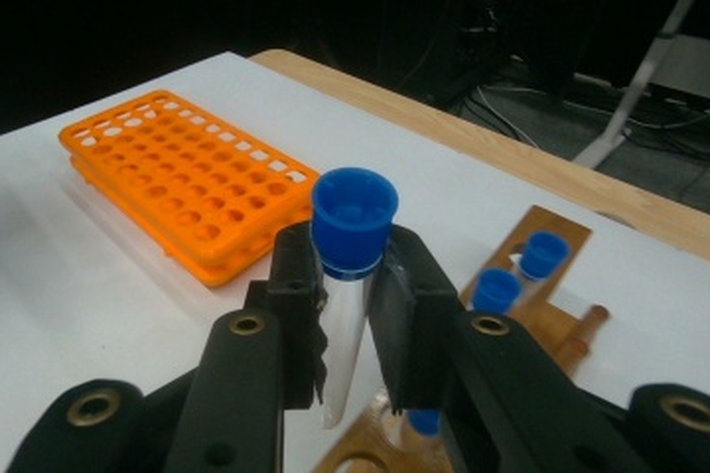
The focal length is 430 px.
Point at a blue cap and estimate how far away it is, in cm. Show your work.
Position in the image: (355, 196)
Edge pixels: (355, 168), (355, 276)
Span in pixels = 276 - 168 = 108 px
Actual span ≈ 2.1 cm
Depth = focal length * actual span / span in pixels = 430 * 2.1 / 108 = 8.4 cm
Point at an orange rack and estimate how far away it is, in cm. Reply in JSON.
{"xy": [204, 184], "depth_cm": 34.3}
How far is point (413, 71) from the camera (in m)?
1.57
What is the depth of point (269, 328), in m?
0.07
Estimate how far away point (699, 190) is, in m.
1.35
